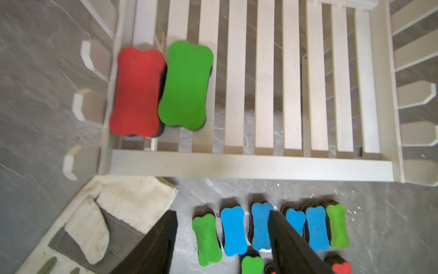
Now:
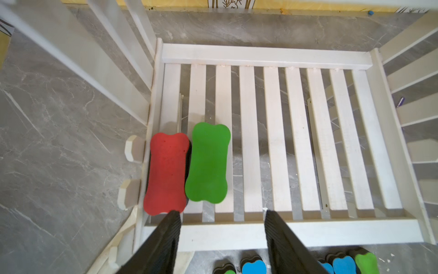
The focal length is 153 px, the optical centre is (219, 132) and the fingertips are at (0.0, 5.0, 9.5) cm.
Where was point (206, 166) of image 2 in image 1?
[183, 89]
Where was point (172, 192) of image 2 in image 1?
[142, 112]
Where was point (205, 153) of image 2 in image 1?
[183, 73]
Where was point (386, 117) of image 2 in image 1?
[381, 63]
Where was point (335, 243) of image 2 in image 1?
[311, 177]
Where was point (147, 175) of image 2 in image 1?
[114, 94]
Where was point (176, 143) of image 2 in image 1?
[149, 60]
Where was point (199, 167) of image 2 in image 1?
[176, 88]
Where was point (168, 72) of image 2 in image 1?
out of view
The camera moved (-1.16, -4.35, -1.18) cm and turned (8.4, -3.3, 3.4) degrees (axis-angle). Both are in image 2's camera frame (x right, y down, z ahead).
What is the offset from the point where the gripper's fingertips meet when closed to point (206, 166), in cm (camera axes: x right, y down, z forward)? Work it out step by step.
Same point in image 1: (183, 89)
Lens distortion: small
Corrected for the turn = (183, 89) rotated by (-8.4, 3.3, -3.4) degrees = (191, 115)
Parallax in y = 115 - 166 = -51 px
Pixels from centre = 115 - 132 = -17 px
Depth = (focal length * move down - pixels from centre * move ahead) / parallax = (153 * (-4.35) - (-17) * (-1.18)) / (-51) = (-665.55 - 20.06) / (-51) = -685.61 / (-51) = 13.4 cm
Right of the camera: about -1.2 cm
Down from the camera: about 2.8 cm
From the fingertips = (right, down, depth) - fingertips = (-1.2, 2.8, 13.4) - (0.0, 5.0, 9.5) = (-1.2, -2.2, 3.9) cm
Is that point where the fingertips would close? no
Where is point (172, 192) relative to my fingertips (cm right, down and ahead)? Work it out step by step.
Same point in image 1: (142, 112)
Lens distortion: small, but non-square pixels can throw off triangulation
Depth by eye: about 13.8 cm
Right of the camera: about -4.3 cm
Down from the camera: about 5.0 cm
From the fingertips = (right, down, depth) - fingertips = (-4.3, 5.0, 13.8) - (0.0, 5.0, 9.5) = (-4.3, 0.0, 4.3) cm
Is that point where the fingertips would close? no
